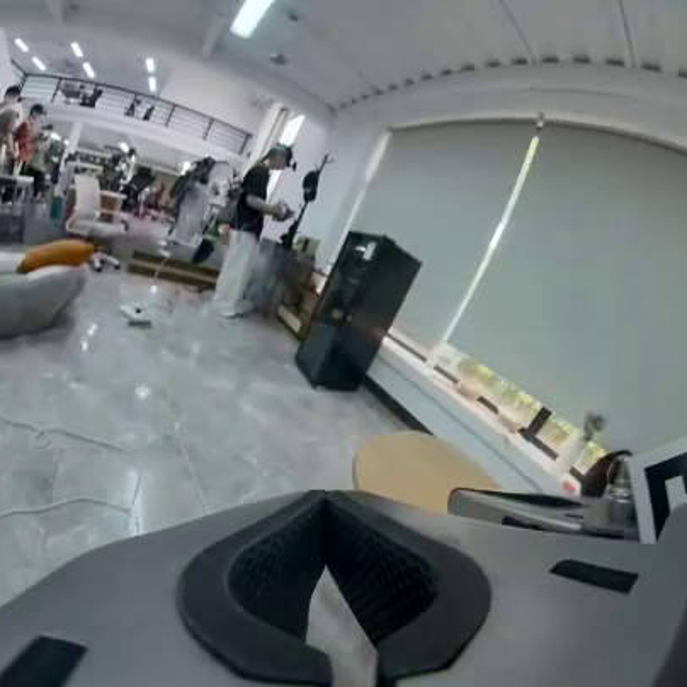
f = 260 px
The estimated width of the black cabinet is 50 centimetres.
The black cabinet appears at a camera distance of 151 centimetres.
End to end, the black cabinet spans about 102 centimetres.
